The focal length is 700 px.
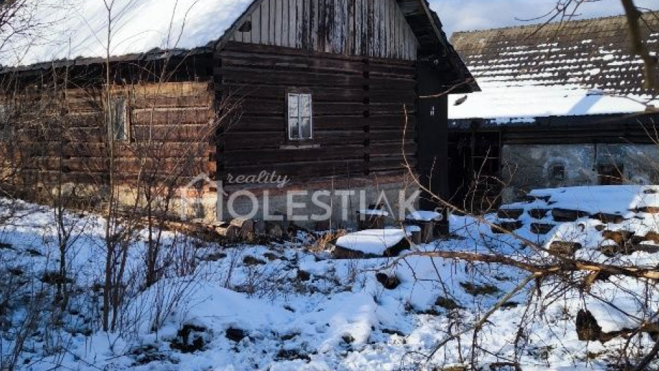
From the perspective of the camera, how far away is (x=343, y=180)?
1210 centimetres

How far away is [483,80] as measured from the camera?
62.5 ft

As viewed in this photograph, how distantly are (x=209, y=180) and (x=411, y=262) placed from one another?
3801 mm

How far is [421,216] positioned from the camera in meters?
11.1

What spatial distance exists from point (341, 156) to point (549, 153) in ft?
20.0

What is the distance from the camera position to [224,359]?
4.97 m

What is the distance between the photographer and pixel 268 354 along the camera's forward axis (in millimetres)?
5171

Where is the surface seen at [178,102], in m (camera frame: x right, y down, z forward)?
(-2.26, -1.25, 10.44)

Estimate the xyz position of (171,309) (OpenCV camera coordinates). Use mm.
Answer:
(-1252, 981, 5468)

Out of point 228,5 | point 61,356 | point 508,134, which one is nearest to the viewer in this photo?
point 61,356

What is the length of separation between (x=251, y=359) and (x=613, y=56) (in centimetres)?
1508

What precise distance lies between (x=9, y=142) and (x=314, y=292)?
314cm

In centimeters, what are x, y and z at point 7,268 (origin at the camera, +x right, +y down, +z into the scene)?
(-294, 76, 630)

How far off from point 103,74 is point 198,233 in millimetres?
3336

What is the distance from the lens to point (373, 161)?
41.8 feet

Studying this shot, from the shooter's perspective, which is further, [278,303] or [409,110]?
[409,110]

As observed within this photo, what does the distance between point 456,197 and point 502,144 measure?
1.71 metres

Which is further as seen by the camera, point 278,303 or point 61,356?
point 278,303

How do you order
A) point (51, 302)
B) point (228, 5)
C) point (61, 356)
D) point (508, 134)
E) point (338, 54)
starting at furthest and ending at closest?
point (508, 134) → point (338, 54) → point (228, 5) → point (51, 302) → point (61, 356)

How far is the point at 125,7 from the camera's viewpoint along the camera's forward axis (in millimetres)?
12200

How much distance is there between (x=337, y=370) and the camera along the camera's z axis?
489 centimetres

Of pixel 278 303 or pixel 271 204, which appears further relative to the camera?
pixel 271 204

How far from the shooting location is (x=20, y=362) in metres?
4.64
